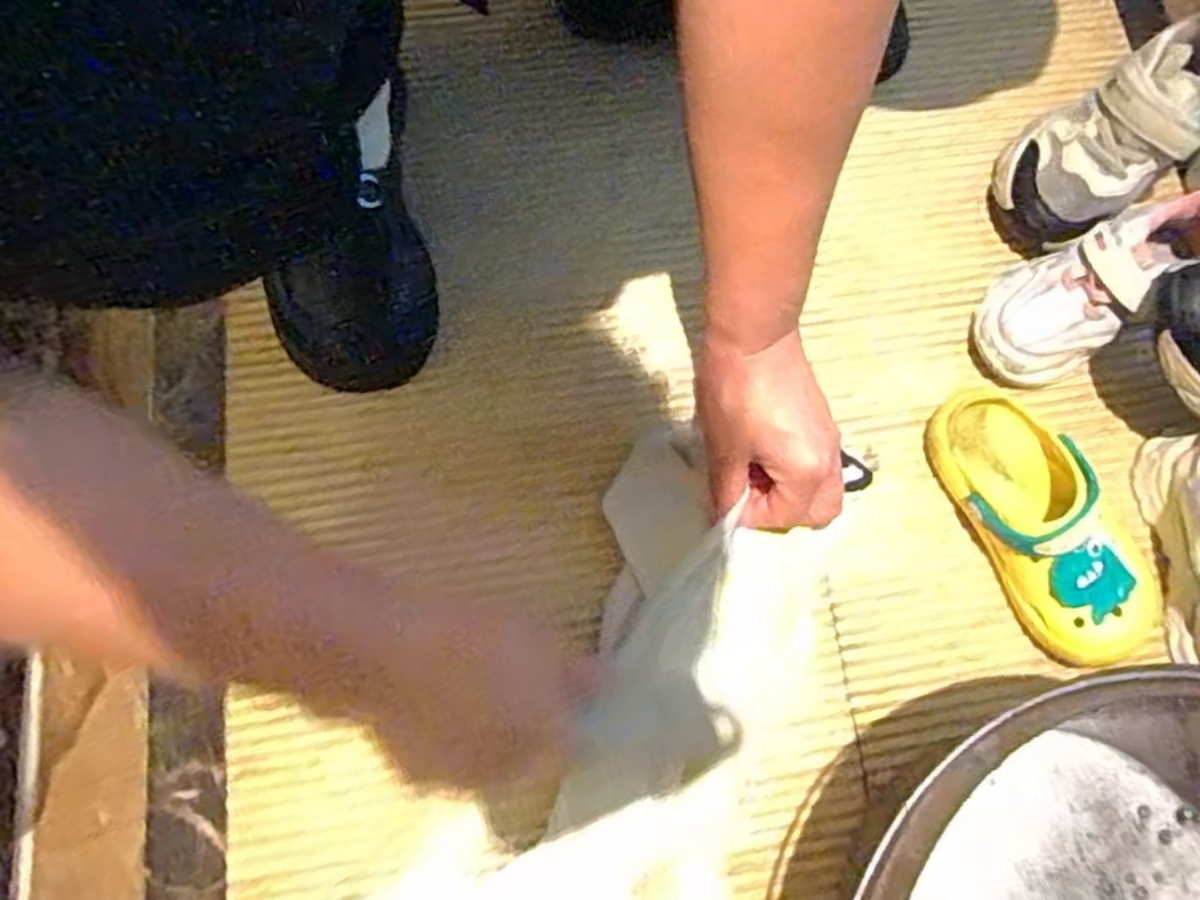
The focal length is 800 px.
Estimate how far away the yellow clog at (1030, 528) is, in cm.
47.2
